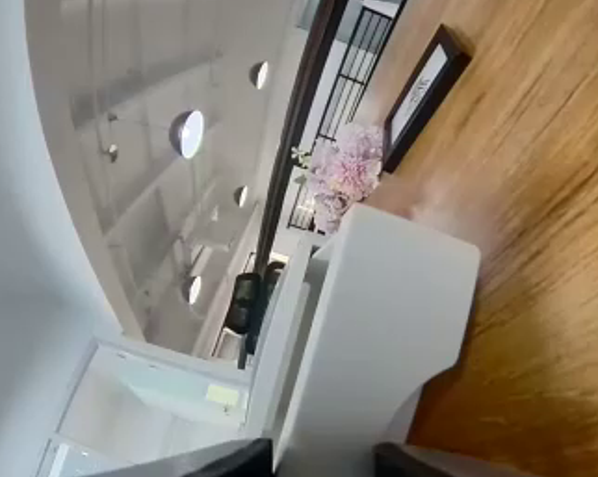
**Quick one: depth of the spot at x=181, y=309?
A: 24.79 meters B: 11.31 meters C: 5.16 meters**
C

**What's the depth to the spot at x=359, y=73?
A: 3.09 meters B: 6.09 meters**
B

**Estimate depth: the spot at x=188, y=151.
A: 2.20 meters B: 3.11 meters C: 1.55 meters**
B

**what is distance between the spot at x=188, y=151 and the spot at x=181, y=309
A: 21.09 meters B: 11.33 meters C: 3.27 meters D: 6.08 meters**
C

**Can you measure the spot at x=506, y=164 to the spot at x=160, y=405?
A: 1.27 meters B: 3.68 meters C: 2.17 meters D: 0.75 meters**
B

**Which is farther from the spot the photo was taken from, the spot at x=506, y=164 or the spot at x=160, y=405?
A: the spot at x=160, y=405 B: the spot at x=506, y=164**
A

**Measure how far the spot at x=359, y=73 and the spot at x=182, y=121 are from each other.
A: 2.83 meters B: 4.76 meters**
B

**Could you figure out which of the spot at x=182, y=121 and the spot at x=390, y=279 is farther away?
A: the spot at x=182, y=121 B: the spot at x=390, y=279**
A

